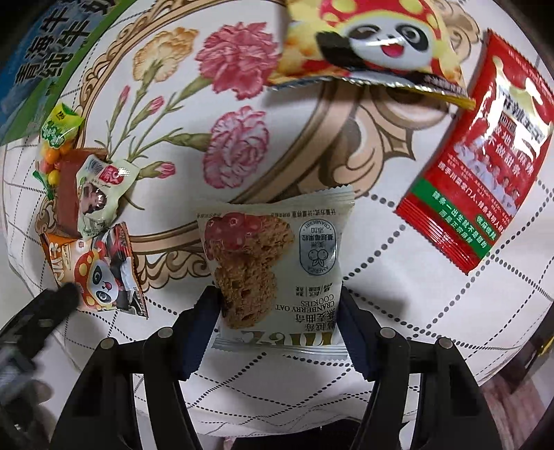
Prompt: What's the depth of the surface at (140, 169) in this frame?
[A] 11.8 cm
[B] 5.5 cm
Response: A

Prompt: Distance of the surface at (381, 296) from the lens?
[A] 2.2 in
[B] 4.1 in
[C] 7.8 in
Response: B

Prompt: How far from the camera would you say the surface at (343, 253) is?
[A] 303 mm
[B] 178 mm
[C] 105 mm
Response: C

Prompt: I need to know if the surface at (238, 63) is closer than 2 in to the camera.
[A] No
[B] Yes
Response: A

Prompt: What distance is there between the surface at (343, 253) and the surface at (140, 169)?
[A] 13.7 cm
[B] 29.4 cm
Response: A

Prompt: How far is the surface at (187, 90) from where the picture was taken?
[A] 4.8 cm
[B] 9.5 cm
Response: B

